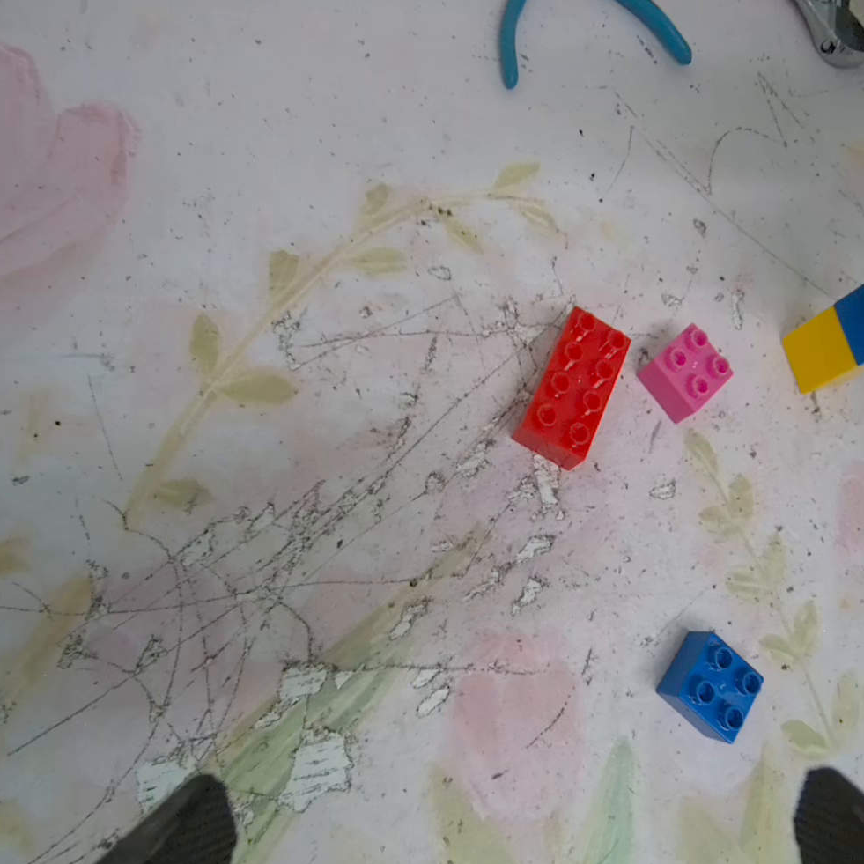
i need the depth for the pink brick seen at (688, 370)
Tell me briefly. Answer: 285 millimeters, roughly.
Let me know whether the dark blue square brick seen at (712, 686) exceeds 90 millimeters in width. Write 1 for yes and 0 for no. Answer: 0
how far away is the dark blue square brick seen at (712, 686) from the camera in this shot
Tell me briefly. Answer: That's 247 millimeters.
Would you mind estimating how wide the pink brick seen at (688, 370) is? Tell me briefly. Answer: Looks like 37 millimeters.
